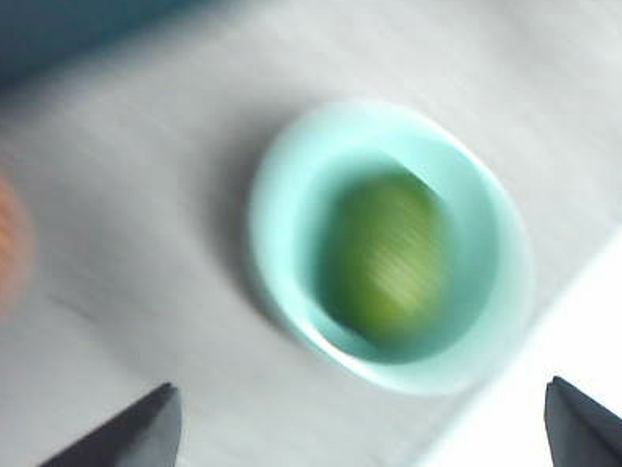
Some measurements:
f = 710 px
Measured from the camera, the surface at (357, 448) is 32.6 centimeters away.
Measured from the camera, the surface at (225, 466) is 30.3 centimeters away.
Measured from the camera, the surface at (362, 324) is 32.5 centimeters away.
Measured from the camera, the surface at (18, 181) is 30.3 centimeters away.
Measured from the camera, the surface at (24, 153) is 30.8 centimeters away.
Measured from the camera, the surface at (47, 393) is 28.5 centimeters away.
